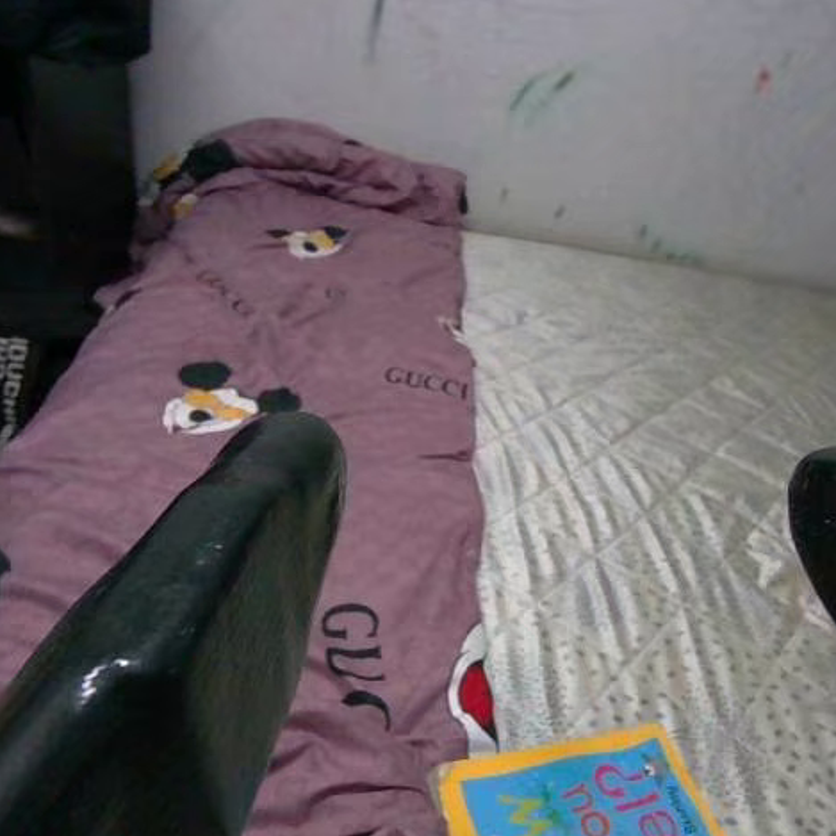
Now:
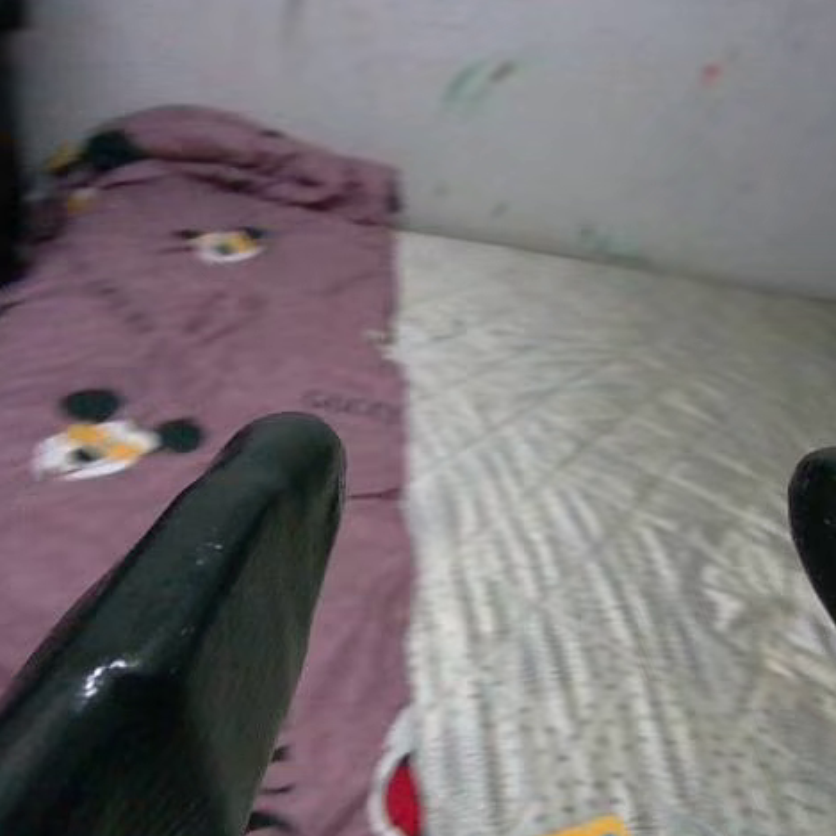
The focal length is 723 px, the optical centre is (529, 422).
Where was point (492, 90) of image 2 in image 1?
[554, 98]
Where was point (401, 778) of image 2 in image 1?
[476, 677]
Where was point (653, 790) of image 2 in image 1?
[694, 710]
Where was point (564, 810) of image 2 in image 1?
[614, 718]
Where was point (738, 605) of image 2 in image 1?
[779, 565]
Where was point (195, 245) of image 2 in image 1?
[285, 242]
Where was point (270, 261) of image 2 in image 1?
[351, 256]
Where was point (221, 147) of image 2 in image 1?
[308, 155]
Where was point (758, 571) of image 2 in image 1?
hidden
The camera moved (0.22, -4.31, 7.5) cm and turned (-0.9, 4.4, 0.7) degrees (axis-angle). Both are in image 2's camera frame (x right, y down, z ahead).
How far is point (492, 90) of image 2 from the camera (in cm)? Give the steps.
Same point in image 1: (554, 98)
Lens distortion: small
Without the rotation = (554, 98) rotated by (0.9, -4.4, -0.7) degrees = (494, 84)
Parallax in y = 84 − 90 = -6 px, too small to triangulate
Estimated depth ≈ 129.5 cm
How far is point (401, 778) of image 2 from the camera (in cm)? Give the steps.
Same point in image 1: (476, 677)
Lens distortion: small
Without the rotation = (476, 677) rotated by (0.9, -4.4, -0.7) degrees = (423, 667)
Parallax in y = 667 − 778 = -111 px
Pixels from centre = 667 − 422 = 245 px
Depth = (focal length × move down − pixels from centre × move ahead) ÷ parallax = (723 × (-4.31) − 245 × 7.5) ÷ (-111) = (-3116.13 − 1837.5) ÷ (-111) = -4953.63 ÷ (-111) = 44.6 cm
